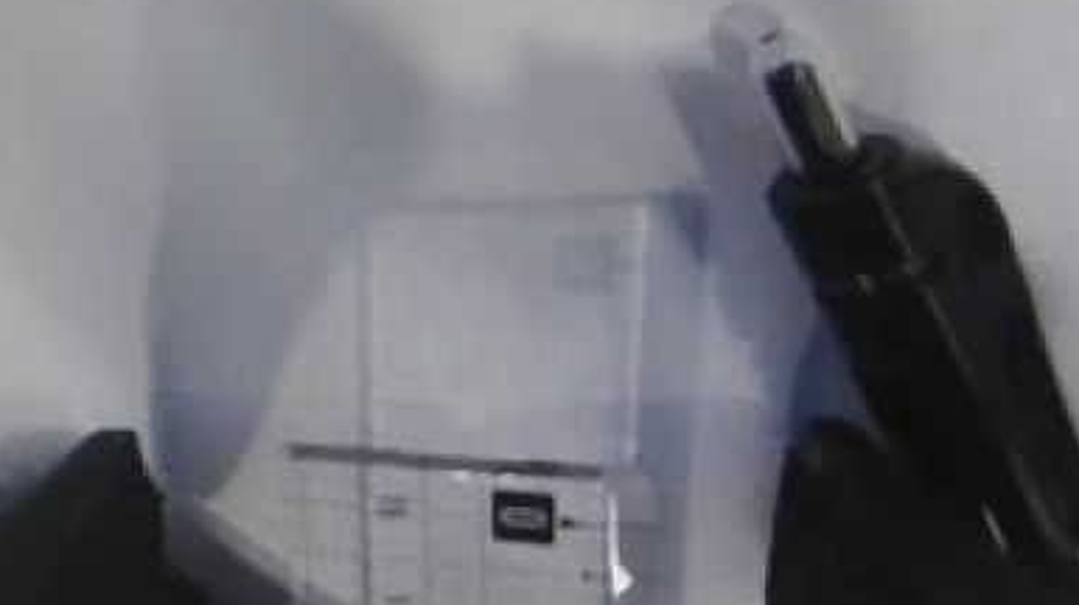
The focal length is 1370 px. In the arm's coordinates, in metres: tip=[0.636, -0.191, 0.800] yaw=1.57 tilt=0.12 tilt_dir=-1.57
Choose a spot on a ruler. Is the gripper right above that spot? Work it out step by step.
Ruler: at (505, 485)
Spot straight below the gripper: (455, 465)
Offset right in the picture ≈ 0.005 m
Offset up in the picture ≈ 0.007 m
Picture right, in the arm's axes = (cos(yaw), sin(yaw)) = (cos(1.57), sin(1.57)) = (0.001, 1.000)
Picture up, in the arm's axes = (-sin(yaw), cos(yaw)) = (-1.000, 0.001)
Move = offset right × picture right + offset up × picture up = 0.005 × (0.001, 1.000) + 0.007 × (-1.000, 0.001) = (-0.007, 0.005) m
Goal = tip + move = (0.636, -0.191) + (-0.007, 0.005) = (0.629, -0.186) m
Distance to move = √((-0.007)² + 0.005²) = 0.009 m
Lined up (within 0.02 m)? 0.009 < 0.02, so yes
